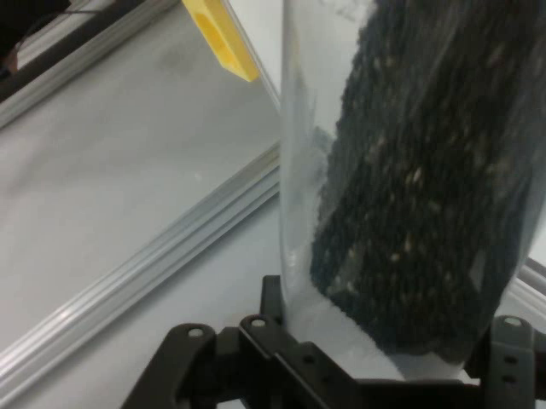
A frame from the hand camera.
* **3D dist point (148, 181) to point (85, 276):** 25.7 centimetres.
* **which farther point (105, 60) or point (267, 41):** Point (105, 60).
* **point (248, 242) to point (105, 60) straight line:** 113.7 centimetres.
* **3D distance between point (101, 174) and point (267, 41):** 68.9 centimetres.
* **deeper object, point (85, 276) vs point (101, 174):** Point (101, 174).
